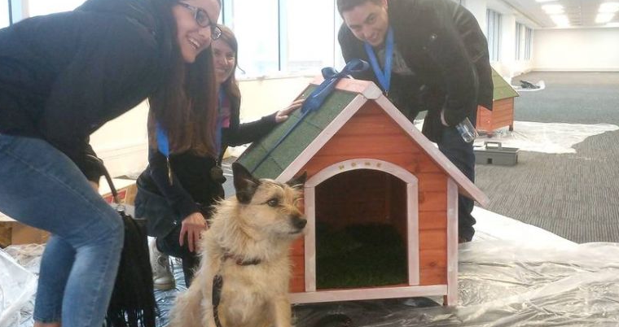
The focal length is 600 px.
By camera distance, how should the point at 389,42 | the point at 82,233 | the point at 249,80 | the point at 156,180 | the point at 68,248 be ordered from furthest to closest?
the point at 249,80, the point at 389,42, the point at 156,180, the point at 68,248, the point at 82,233

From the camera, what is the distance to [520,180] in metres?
5.18

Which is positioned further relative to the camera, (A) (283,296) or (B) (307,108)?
(B) (307,108)

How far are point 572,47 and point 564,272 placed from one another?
114ft

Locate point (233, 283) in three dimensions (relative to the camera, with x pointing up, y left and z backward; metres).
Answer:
(-0.37, 0.24, -1.85)

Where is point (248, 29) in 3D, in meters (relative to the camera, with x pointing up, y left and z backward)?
(1.75, 0.80, -7.75)

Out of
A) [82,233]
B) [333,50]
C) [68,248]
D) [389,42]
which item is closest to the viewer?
[82,233]

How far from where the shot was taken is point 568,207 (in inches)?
166

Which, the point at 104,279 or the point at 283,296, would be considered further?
the point at 283,296

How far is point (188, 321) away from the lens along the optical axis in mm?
1997

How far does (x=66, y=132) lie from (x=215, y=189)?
1101mm

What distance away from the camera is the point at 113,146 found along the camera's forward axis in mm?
4949

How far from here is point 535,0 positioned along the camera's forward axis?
60.4 feet

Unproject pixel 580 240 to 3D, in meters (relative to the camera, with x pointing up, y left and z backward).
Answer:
(-0.43, -1.51, -3.41)

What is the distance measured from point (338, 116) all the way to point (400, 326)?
81 centimetres

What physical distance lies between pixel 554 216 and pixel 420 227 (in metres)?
1.99

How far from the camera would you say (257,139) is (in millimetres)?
2807

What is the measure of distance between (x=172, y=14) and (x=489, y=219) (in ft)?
8.94

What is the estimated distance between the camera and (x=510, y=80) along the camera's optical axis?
21.9 meters

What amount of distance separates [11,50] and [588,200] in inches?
161

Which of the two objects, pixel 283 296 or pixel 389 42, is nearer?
pixel 283 296

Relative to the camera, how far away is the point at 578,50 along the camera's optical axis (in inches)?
1338

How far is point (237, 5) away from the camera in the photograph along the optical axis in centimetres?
739
